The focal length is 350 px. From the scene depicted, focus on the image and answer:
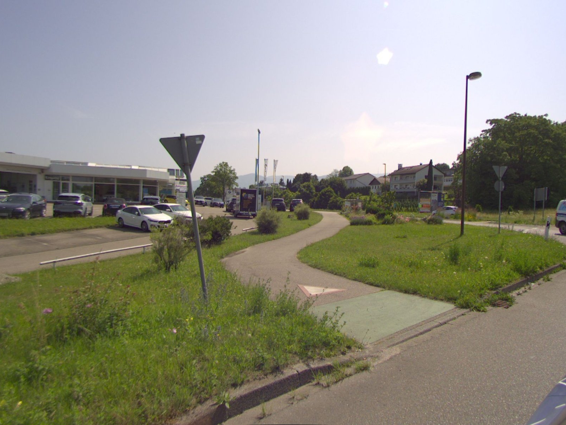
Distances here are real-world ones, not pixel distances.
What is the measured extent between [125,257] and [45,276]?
3047mm

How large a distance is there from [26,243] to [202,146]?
16.8 m

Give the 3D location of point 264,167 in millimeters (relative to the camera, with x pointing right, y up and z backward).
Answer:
(-3055, 7145, -57832)

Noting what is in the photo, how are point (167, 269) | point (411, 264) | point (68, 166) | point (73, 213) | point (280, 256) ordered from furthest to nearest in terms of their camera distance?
point (68, 166), point (73, 213), point (280, 256), point (167, 269), point (411, 264)

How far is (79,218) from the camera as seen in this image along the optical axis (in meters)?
22.9

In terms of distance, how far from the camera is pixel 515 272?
6810mm

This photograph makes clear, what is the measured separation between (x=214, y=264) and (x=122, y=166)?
2047 inches

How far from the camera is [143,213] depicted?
21.9 meters

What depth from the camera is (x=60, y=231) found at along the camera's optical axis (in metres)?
20.6

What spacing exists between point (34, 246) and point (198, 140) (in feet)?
51.1

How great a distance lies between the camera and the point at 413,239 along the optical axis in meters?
17.1

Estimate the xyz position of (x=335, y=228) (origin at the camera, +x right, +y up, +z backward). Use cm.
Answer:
(337, -99, -2261)

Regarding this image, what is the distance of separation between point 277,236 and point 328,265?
29.5 feet

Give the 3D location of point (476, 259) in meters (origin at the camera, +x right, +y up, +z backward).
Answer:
(4.95, -1.15, -8.92)

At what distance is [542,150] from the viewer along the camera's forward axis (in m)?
72.0

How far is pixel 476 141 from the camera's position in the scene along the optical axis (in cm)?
7806

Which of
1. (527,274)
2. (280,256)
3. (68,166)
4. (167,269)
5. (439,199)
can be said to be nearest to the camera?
(527,274)

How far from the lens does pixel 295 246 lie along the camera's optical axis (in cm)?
1497

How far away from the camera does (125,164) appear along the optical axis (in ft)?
182

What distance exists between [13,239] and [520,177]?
90.2m

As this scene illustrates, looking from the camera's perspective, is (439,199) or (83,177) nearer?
(83,177)

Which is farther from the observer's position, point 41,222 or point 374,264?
point 41,222

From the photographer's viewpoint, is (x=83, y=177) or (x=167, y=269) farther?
(x=83, y=177)
